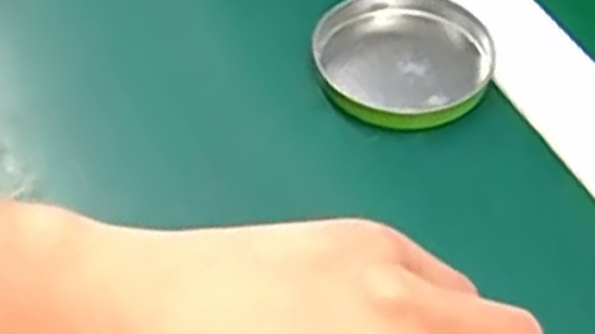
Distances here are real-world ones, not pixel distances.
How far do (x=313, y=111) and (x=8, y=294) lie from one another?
16.3 centimetres

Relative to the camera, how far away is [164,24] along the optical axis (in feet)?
1.367

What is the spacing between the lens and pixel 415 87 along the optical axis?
1.295 ft

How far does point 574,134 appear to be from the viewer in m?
0.378

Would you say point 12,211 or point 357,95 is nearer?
point 12,211

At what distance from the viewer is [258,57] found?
40.7cm

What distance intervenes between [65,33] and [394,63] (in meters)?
0.126

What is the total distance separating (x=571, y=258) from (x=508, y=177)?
3.7cm

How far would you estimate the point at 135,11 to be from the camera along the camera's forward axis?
422mm

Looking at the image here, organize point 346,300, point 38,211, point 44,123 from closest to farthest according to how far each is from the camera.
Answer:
point 346,300, point 38,211, point 44,123

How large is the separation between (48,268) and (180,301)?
3.2 cm

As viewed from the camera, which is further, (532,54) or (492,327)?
(532,54)

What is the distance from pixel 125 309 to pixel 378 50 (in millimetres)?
190

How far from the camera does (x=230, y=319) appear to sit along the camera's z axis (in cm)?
24.6

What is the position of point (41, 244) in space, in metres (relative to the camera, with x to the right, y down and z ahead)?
(-0.060, 0.018, 0.258)

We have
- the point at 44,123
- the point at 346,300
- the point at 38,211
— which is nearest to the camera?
the point at 346,300

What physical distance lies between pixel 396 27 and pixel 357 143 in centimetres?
5.7

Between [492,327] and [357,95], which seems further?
[357,95]

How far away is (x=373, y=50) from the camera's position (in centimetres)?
40.9

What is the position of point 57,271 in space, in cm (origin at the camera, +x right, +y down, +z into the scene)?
(-5.6, 2.4, 25.5)

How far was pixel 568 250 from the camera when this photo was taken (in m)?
0.350

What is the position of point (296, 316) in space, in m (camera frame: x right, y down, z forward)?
(0.000, 0.033, 0.241)

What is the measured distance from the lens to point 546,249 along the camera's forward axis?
0.352 m
